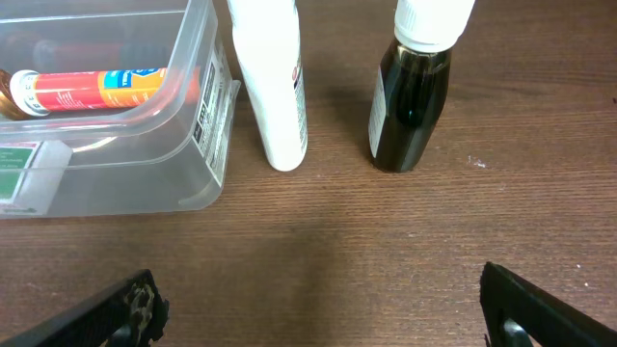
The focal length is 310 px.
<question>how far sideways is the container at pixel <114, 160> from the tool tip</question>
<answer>8.8 centimeters left</answer>
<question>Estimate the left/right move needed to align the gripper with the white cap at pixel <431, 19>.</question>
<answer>5.1 centimeters right</answer>
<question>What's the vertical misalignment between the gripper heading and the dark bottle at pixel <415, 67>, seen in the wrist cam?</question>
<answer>5.5 centimeters up</answer>
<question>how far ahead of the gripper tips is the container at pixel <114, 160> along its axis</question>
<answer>6.0 centimeters</answer>
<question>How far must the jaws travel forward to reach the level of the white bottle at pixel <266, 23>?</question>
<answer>7.0 centimeters</answer>
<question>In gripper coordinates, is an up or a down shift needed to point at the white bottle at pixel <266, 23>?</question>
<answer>Up</answer>
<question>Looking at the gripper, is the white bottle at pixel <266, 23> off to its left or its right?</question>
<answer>Left</answer>
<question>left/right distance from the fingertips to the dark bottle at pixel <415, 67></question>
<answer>5.0 centimeters right</answer>
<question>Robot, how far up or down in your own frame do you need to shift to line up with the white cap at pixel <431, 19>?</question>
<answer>7.5 centimeters up</answer>
